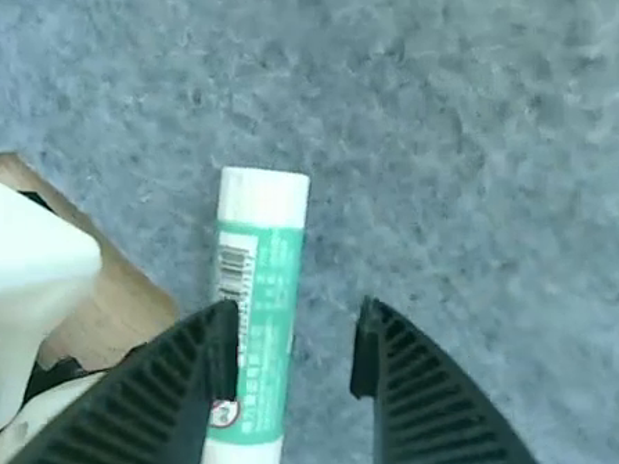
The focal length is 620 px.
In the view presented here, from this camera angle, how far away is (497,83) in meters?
0.144

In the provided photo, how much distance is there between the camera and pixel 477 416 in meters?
0.097

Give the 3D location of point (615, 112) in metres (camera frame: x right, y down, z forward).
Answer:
(0.067, -0.026, 0.139)

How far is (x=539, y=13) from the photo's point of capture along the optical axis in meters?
0.141

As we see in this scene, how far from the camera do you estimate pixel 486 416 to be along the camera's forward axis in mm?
97

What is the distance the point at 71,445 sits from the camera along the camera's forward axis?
0.088m

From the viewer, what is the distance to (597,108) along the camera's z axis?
14.0 centimetres

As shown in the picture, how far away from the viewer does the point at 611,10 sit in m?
0.138

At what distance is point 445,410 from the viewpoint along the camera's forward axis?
98mm

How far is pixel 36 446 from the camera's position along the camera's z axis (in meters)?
0.087

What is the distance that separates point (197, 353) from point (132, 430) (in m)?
0.022

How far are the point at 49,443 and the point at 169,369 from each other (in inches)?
0.91

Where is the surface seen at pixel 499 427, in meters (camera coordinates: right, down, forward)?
(0.028, 0.029, 0.095)

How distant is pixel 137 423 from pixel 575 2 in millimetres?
125

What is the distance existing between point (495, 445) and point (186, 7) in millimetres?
126

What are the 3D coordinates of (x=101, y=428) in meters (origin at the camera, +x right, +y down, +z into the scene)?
(-0.030, 0.029, 0.091)
